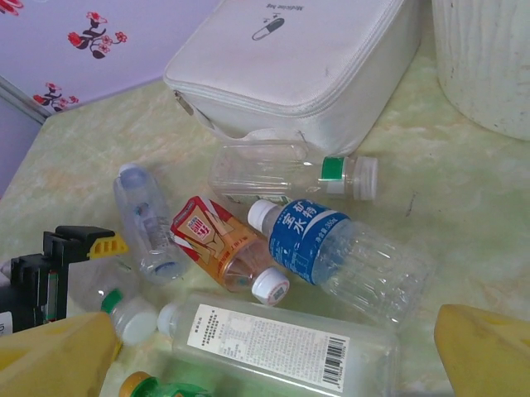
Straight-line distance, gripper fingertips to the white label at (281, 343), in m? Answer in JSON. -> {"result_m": 0.148}
